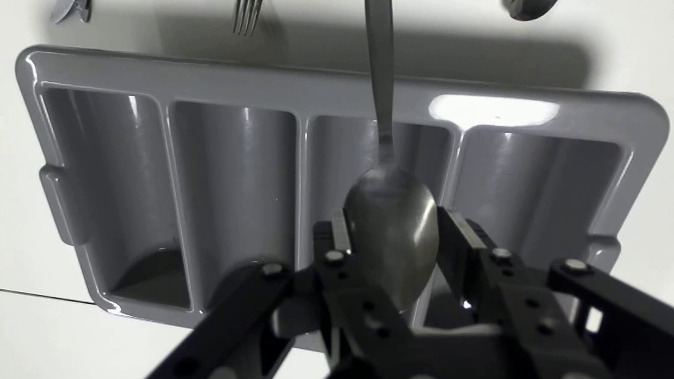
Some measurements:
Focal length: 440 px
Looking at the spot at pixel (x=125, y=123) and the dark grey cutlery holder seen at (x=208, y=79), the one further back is the spot at pixel (x=125, y=123).
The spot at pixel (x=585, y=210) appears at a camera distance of 380 mm.
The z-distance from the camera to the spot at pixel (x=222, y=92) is 364 mm.
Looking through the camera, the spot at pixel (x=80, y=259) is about 472 mm away.
